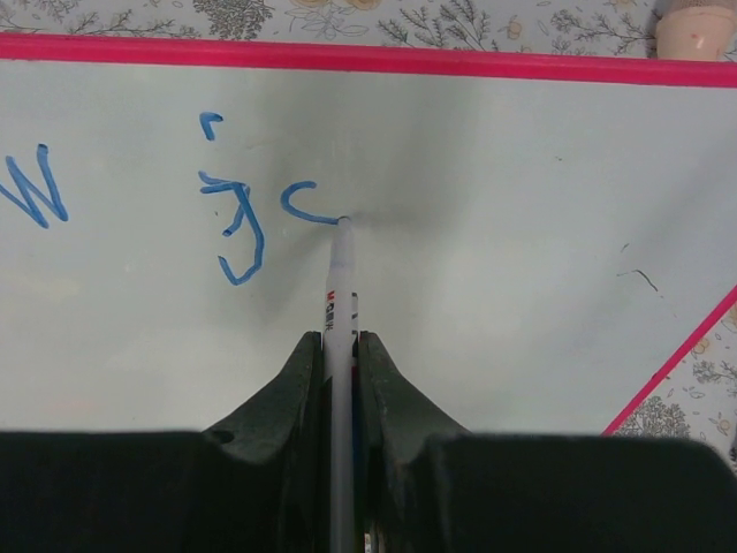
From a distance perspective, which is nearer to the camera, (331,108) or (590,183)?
(331,108)

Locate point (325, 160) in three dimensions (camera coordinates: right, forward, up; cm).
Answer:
(-1.4, 16.0, 3.7)

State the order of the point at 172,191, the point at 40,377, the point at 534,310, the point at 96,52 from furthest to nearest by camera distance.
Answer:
the point at 40,377 > the point at 534,310 > the point at 172,191 > the point at 96,52

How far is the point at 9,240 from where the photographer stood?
0.179 m

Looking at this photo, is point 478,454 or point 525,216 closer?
point 478,454

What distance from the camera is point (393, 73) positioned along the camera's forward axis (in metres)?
0.140

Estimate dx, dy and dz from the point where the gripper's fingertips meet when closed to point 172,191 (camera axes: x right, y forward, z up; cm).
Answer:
(-5.9, 1.8, 4.9)

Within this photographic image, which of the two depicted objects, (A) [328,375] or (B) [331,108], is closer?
(A) [328,375]

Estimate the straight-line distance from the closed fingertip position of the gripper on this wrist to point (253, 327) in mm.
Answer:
84

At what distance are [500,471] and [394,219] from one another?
0.497 feet

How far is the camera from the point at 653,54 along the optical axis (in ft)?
1.300

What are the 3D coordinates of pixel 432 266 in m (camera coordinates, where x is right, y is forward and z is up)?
(0.025, 0.197, 0.004)

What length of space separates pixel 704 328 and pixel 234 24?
1.186 feet

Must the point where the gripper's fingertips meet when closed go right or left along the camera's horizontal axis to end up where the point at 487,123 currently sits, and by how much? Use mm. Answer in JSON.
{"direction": "right", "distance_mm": 44}

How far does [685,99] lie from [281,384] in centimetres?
14.2

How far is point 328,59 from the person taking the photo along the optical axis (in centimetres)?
13.7

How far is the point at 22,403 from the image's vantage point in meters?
0.262

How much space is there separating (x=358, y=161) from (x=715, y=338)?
0.369 metres

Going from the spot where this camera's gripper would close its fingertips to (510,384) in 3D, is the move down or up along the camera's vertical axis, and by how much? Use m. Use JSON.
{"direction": "down", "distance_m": 0.036}

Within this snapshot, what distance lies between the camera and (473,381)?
0.259m

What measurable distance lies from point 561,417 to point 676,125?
0.607ft

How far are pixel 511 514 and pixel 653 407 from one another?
42.9cm

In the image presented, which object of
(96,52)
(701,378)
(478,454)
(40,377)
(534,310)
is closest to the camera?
(478,454)

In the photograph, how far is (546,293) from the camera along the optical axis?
0.690 feet

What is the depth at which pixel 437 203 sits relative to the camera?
6.85 inches

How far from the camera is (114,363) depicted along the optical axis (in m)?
0.237

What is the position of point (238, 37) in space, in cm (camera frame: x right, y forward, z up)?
(-9.9, 37.3, 18.1)
